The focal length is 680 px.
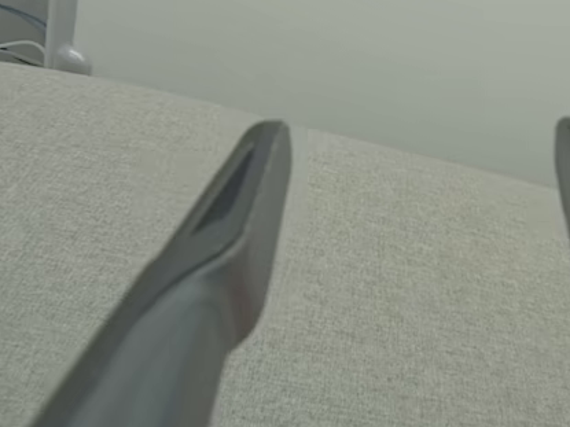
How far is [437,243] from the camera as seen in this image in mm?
396

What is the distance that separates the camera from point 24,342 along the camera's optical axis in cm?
30.1

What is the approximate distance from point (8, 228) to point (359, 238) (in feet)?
0.582

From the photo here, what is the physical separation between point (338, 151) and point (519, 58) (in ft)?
0.971

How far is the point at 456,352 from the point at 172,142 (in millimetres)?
220

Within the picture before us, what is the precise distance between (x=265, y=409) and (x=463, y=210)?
0.203 meters

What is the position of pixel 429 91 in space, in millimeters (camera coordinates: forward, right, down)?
(697, 154, -130)

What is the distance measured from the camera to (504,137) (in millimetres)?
713

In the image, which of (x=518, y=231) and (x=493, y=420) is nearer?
(x=493, y=420)

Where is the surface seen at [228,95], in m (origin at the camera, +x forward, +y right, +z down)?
(0.751, -0.062, -0.132)

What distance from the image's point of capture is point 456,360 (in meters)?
0.325

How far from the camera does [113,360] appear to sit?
0.073 meters

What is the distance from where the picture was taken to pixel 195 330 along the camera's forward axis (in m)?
0.078

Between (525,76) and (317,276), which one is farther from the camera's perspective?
(525,76)

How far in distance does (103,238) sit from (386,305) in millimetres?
144

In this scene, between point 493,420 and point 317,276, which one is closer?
point 493,420

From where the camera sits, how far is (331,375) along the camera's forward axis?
309mm

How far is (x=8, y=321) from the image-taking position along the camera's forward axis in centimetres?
30.7

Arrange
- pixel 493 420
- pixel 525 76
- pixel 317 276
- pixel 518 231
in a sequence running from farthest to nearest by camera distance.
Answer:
pixel 525 76 → pixel 518 231 → pixel 317 276 → pixel 493 420

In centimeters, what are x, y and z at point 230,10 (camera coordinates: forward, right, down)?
(69.0, -5.8, -21.2)

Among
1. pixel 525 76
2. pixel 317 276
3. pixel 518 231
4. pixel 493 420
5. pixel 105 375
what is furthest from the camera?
pixel 525 76

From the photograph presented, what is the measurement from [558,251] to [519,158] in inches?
13.06

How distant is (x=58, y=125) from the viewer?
0.430 meters
